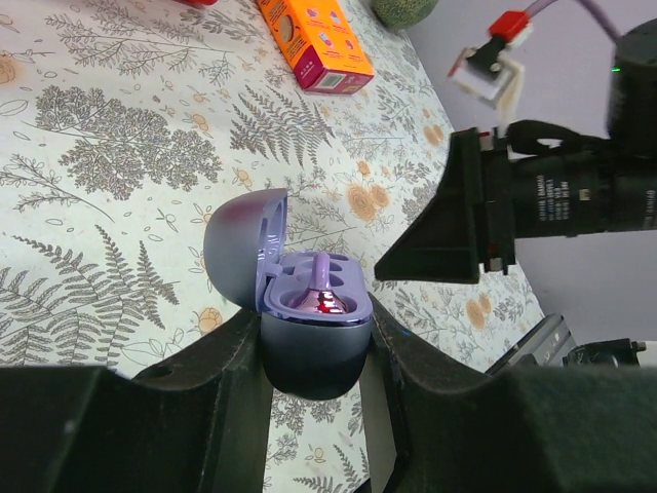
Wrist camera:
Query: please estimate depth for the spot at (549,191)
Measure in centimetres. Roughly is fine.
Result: About 25 cm from the camera.
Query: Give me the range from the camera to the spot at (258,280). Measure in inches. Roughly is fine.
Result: It's roughly 4 in from the lens.
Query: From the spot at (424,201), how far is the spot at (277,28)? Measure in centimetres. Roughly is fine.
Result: My estimate is 29 cm.
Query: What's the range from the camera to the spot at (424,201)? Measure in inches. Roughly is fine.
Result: It's about 22 in away.
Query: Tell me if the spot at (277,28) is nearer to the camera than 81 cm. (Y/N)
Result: Y
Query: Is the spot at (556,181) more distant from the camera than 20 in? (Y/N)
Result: N
